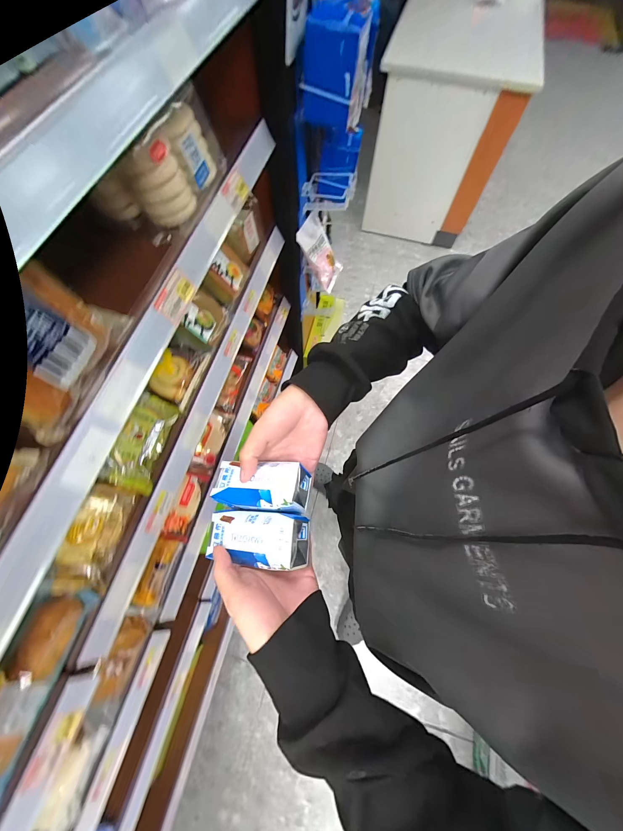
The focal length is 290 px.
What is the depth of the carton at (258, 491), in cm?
32.1
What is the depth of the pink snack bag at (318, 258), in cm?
78.8
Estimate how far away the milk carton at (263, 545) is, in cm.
29.7
